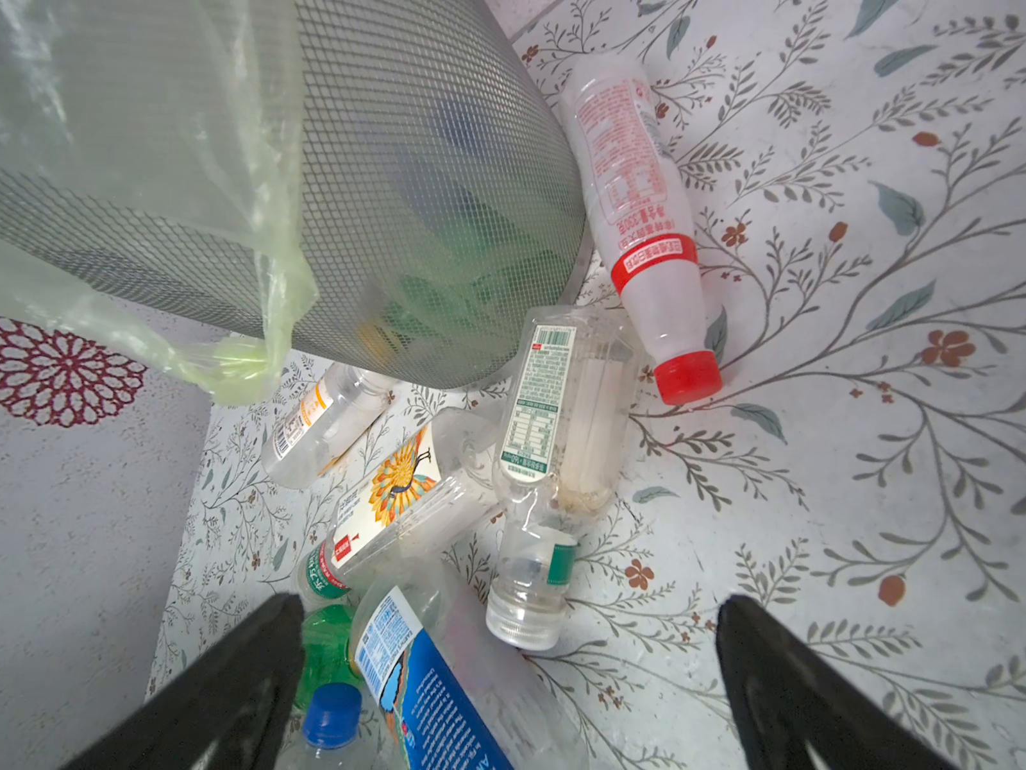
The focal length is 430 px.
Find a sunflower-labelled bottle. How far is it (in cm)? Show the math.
Location: (424, 498)
Edge pixels: (369, 476), (433, 555)
Size in the image = √((433 − 369)² + (555 − 476)²) = 102 px
True size ≈ 6.2 cm
Distance = focal length × true size ÷ size in the image = 430 × 6.2 ÷ 102 = 26.1 cm
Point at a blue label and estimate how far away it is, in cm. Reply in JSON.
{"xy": [433, 720], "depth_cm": 19.7}
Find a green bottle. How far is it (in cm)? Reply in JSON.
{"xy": [326, 627], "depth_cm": 29.8}
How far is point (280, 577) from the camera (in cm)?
42.6
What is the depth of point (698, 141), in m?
0.274
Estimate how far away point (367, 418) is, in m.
0.386
